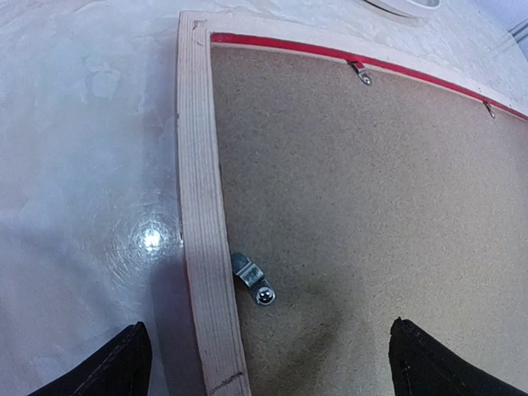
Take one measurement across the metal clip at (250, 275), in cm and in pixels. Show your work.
Real size ≈ 2.4 cm
Edges: (233, 253), (271, 302)
Size in pixels = √((271 - 233)² + (302 - 253)²) = 62 px
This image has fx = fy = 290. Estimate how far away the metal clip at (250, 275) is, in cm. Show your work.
Distance from the camera = focal length · real size / size in pixels = 290 · 2.4 / 62 = 11.2 cm
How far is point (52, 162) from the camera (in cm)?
10.2
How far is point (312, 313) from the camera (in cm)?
11.3
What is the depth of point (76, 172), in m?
0.104
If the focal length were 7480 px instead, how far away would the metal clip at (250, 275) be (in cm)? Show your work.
Distance from the camera = focal length · real size / size in pixels = 7480 · 2.4 / 62 = 289.5 cm
